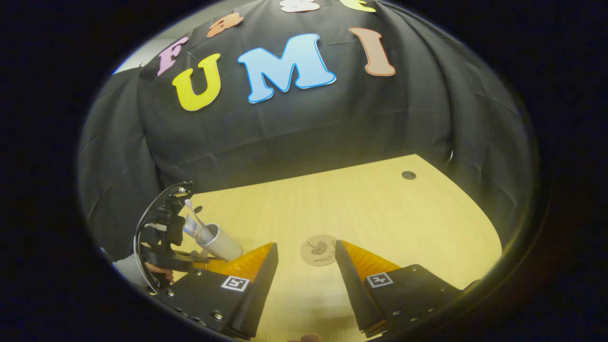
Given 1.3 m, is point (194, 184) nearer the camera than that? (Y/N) Y
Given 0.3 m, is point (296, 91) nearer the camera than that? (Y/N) N
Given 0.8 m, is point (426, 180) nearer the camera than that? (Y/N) Y
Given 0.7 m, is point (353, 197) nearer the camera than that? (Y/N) Y
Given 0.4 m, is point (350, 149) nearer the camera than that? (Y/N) N
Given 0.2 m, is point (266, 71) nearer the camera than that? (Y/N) N
